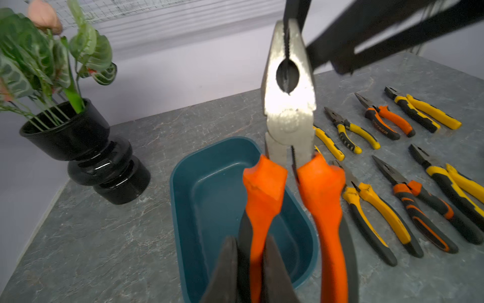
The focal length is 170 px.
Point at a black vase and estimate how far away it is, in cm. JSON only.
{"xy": [104, 166], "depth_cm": 30.0}
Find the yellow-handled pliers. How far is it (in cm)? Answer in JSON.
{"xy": [343, 124], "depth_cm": 39.8}
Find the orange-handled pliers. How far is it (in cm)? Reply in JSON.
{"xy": [290, 102], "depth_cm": 7.4}
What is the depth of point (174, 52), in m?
0.501
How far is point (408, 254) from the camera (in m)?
0.231
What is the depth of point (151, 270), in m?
0.266
